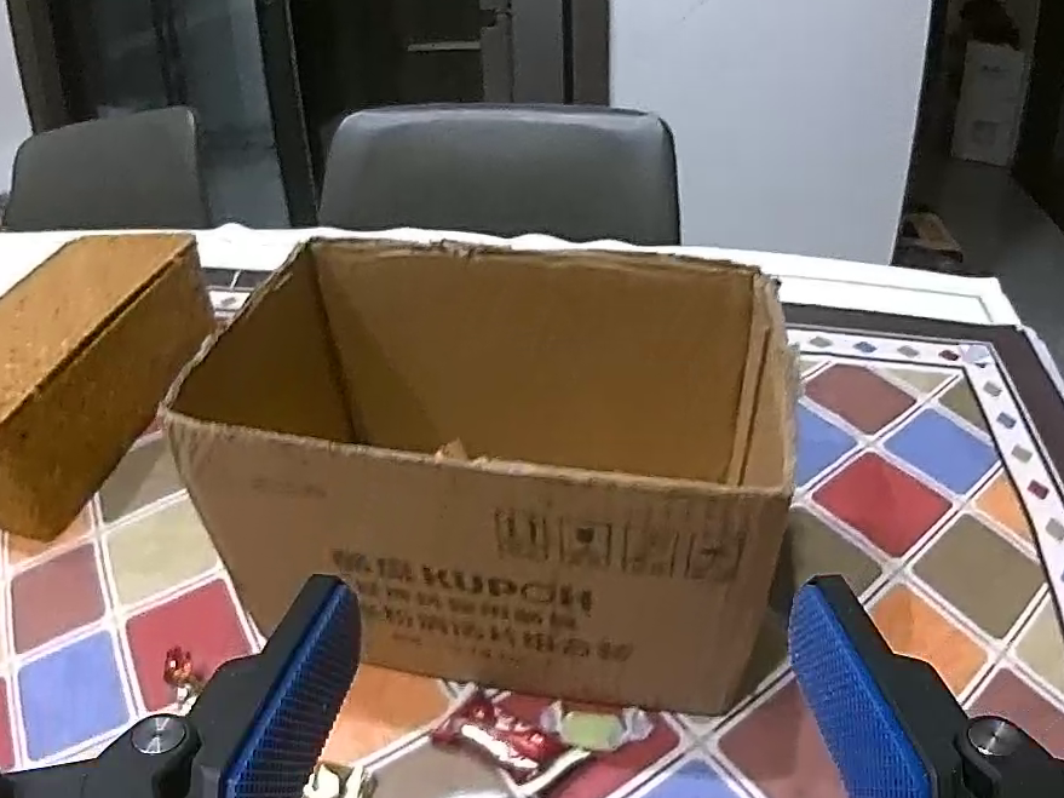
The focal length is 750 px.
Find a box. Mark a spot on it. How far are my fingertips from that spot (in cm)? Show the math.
Where the fingertips would meet: pixel (581, 586), depth ≈ 12.9 cm
Box: pixel (519, 441), depth ≈ 41.3 cm
Ahead = object depth − fingertip depth = 41.3 − 12.9 = 28.4 cm
Right of the fingertips ≈ -3.2 cm
Down from the fingertips ≈ -0.3 cm
Distance = √(ahead² + right² + down²) = √(28.4² + (-3.2)² + (-0.3)²) = 28.6 cm
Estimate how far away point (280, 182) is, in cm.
170.6
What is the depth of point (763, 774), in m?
0.283
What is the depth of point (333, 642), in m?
0.103
